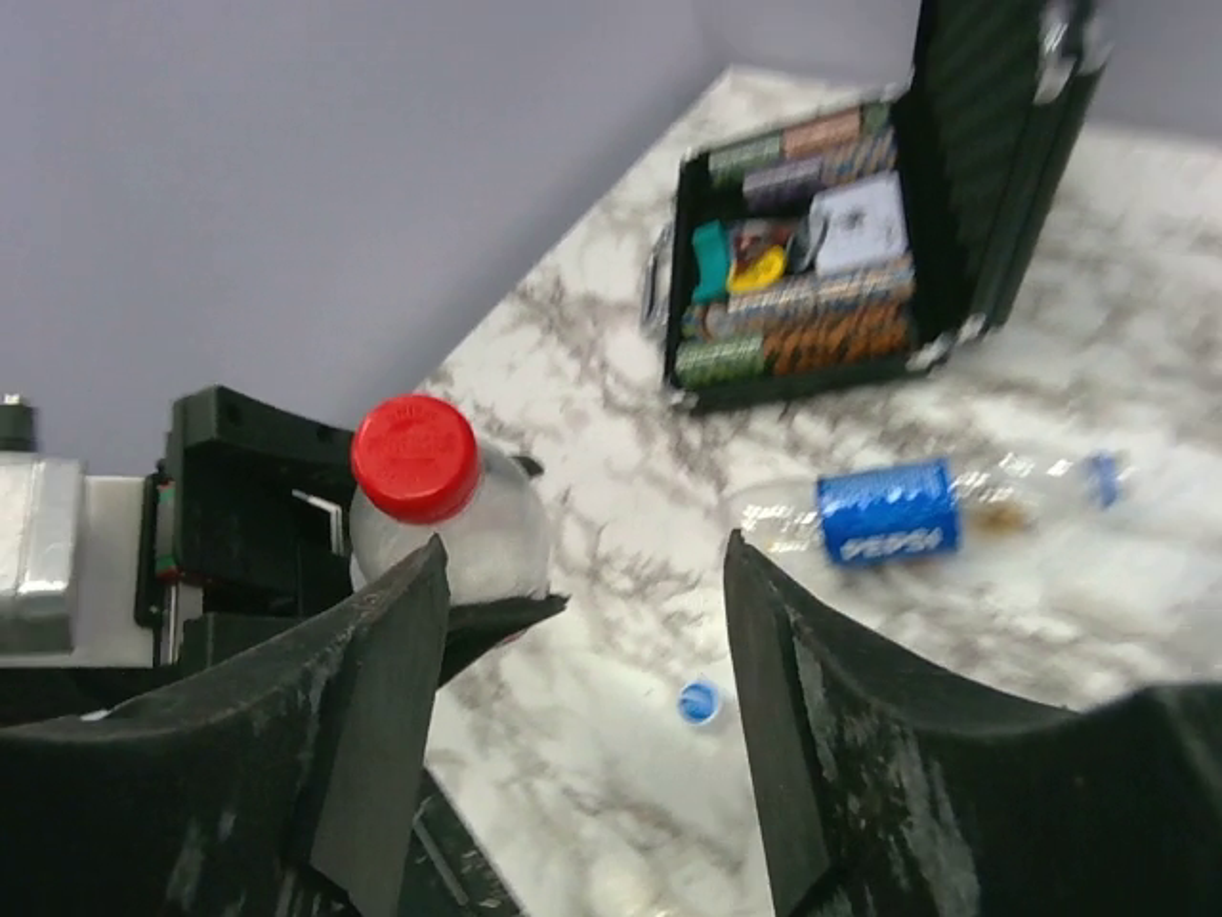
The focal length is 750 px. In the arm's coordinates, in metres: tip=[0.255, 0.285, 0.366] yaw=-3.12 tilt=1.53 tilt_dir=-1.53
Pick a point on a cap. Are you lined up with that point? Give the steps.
Cap: pixel (413, 459)
Going straight down, the gripper lands at: (850, 856)
Error right in the picture ≈ -0.046 m
Error up in the picture ≈ 0.038 m
Picture right, in the arm's axes = (cos(yaw), sin(yaw)) = (cos(-3.12), sin(-3.12)) = (-1.000, -0.022)
Picture up, in the arm's axes = (-sin(yaw), cos(yaw)) = (0.022, -1.000)
Move = error right · picture right + error up · picture up = -0.046 · (-1.000, -0.022) + 0.038 · (0.022, -1.000) = (0.047, -0.037) m
New position = tip + move = (0.255, 0.285) + (0.047, -0.037) = (0.302, 0.248) m
Length of the move = √(0.047² + (-0.037)²) = 0.060 m
Lined up (within 0.02 m)? 0.060 ≥ 0.02, so no
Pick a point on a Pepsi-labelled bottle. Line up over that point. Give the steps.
Pepsi-labelled bottle: pixel (888, 512)
Going straight down, the gripper lands at: (850, 856)
Error right in the picture ≈ 0.065 m
Error up in the picture ≈ 0.165 m
Picture right, in the arm's axes = (cos(yaw), sin(yaw)) = (cos(-3.12), sin(-3.12)) = (-1.000, -0.022)
Picture up, in the arm's axes = (-sin(yaw), cos(yaw)) = (0.022, -1.000)
Move = error right · picture right + error up · picture up = 0.065 · (-1.000, -0.022) + 0.165 · (0.022, -1.000) = (-0.061, -0.166) m
New position = tip + move = (0.255, 0.285) + (-0.061, -0.166) = (0.194, 0.119) m
Length of the move = √((-0.061)² + (-0.166)²) = 0.177 m
Lined up already (within 0.02 m)? 0.177 ≥ 0.02, so no
